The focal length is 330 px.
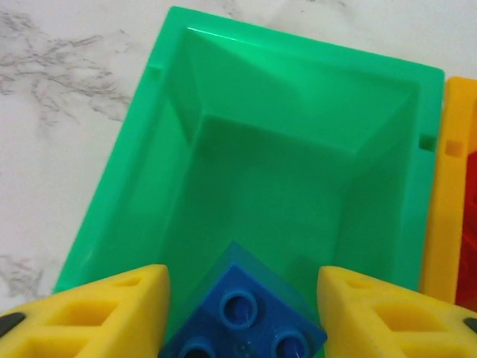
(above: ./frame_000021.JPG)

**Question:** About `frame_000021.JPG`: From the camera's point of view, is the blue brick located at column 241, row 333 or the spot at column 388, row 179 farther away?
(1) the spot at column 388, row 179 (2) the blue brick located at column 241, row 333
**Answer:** 1

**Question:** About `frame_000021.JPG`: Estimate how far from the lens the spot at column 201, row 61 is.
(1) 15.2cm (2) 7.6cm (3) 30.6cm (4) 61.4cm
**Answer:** 1

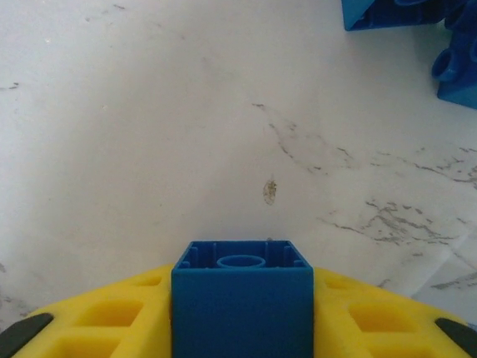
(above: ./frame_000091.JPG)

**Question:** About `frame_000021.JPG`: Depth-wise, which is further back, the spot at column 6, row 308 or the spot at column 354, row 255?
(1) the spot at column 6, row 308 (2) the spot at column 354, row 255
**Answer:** 1

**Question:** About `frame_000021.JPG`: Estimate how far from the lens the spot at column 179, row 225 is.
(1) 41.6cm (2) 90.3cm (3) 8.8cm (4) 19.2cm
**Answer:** 4

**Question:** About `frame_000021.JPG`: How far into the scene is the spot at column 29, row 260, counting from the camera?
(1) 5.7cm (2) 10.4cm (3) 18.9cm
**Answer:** 3

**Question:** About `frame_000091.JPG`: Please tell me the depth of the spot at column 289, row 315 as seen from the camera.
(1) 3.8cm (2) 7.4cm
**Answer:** 2

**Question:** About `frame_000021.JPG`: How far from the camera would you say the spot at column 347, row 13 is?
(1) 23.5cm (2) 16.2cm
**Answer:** 1

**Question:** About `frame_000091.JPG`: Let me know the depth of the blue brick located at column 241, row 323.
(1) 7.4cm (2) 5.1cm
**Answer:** 1

